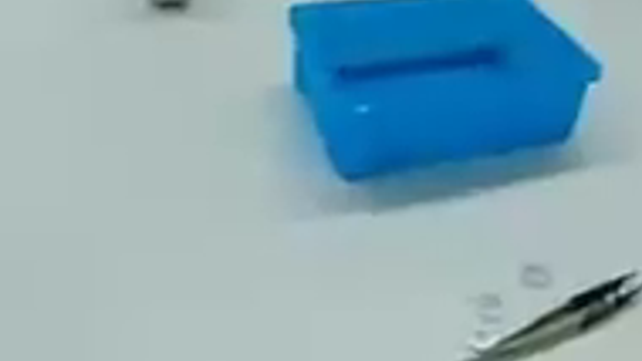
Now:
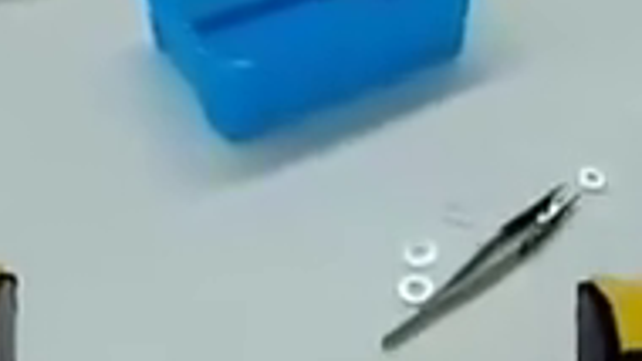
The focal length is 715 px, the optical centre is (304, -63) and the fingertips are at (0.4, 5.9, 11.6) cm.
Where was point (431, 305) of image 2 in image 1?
[492, 353]
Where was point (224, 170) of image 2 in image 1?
[333, 208]
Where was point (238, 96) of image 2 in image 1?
[360, 143]
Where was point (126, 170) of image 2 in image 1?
[244, 189]
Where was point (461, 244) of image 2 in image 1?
[531, 304]
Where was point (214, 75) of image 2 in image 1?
[342, 120]
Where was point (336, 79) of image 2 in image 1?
[451, 142]
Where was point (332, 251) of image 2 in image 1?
[412, 295]
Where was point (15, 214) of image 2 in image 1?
[117, 218]
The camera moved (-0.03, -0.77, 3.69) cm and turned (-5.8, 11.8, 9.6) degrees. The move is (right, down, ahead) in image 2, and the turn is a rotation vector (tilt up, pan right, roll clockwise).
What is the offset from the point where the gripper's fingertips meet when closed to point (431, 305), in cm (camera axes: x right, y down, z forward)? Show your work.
In image 1: (492, 353)
Lens distortion: too large to triangulate
Depth ≈ 26.4 cm
Right of the camera ≈ 5.2 cm
Down from the camera ≈ 15.2 cm
From the fingertips = (right, down, depth) - fingertips = (5.2, 15.2, 26.4) - (0.4, 5.9, 11.6) = (4.8, 9.3, 14.8) cm
Between the fingers? no
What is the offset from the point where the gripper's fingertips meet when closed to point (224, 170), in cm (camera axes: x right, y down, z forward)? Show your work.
In image 1: (333, 208)
Lens distortion: too large to triangulate
Depth ≈ 33.7 cm
Right of the camera ≈ -3.9 cm
Down from the camera ≈ 11.5 cm
From the fingertips = (right, down, depth) - fingertips = (-3.9, 11.5, 33.7) - (0.4, 5.9, 11.6) = (-4.3, 5.6, 22.1) cm
Between the fingers? no
